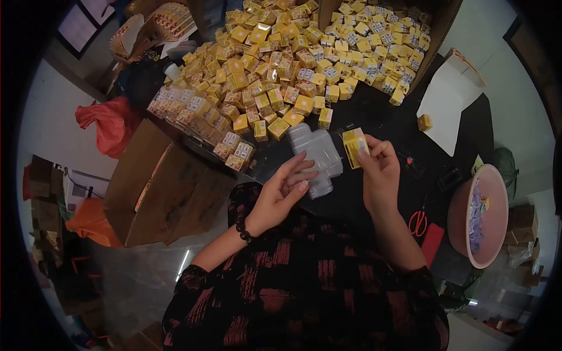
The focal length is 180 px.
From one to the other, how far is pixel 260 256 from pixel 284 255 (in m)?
0.040

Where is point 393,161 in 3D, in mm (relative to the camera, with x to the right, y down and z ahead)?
(160, -21, 256)

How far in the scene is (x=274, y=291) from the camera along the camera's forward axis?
21.8 cm

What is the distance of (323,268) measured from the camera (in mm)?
241

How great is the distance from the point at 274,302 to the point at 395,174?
0.261 metres

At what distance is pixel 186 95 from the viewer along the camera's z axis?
37.3cm

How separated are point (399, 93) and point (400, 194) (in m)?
0.336

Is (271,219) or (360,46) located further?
(360,46)

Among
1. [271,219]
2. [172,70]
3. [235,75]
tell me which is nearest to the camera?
[271,219]

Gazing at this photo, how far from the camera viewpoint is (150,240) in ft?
1.745

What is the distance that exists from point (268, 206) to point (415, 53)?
69.3cm

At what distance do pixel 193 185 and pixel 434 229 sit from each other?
3.033 ft

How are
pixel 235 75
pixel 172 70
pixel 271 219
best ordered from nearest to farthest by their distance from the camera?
1. pixel 271 219
2. pixel 235 75
3. pixel 172 70

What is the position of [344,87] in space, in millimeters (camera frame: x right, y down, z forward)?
(162, -275, 506)

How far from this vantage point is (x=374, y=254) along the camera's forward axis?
252mm

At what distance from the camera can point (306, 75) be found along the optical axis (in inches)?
18.86

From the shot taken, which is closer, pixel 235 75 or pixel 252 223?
pixel 252 223

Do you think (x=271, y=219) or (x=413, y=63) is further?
(x=413, y=63)

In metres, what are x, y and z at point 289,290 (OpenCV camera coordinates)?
(-0.006, 0.165, 0.218)

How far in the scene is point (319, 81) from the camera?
1.540ft

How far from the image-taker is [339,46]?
458 mm

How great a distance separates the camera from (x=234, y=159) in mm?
477

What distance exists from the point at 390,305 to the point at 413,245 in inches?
5.93
